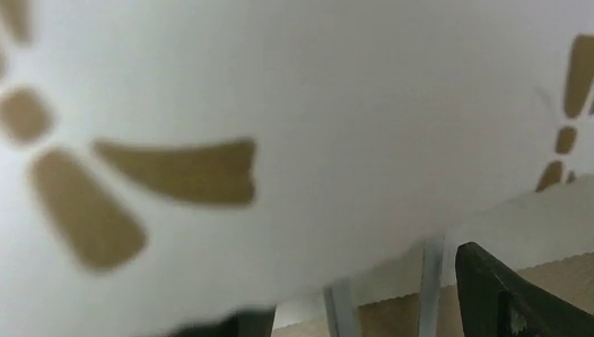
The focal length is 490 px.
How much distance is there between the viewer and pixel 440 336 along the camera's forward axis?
0.157 m

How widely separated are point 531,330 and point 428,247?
3.28 inches

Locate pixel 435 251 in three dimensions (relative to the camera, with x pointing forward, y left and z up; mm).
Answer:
(158, -46, -28)

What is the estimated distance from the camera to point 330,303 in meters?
0.172

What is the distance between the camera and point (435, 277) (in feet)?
0.518

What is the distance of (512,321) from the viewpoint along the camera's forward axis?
0.085m

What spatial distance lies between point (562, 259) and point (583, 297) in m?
0.014

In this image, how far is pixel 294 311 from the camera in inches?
6.99

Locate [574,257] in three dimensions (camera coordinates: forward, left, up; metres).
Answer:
(0.141, -0.087, -0.028)

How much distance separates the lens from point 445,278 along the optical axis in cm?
15.7

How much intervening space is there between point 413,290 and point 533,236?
43 millimetres

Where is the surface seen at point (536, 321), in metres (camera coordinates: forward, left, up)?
(0.079, -0.042, -0.027)

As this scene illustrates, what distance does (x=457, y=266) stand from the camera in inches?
5.58

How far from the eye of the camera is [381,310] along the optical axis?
165 millimetres

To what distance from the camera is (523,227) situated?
0.147m
